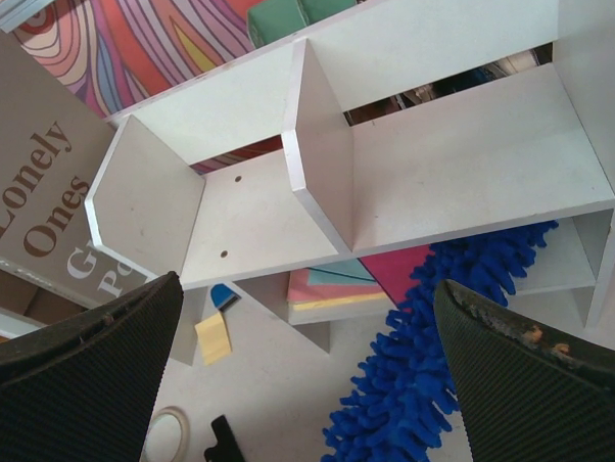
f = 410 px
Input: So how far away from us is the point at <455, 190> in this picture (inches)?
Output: approximately 12.5 inches
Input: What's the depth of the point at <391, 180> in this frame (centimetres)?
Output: approximately 35.0 centimetres
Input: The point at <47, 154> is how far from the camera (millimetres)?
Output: approximately 346 millimetres
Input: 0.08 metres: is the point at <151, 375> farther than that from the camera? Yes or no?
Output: yes
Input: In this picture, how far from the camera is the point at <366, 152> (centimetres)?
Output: approximately 38.1 centimetres
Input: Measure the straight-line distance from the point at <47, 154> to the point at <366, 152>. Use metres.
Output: approximately 0.279 metres
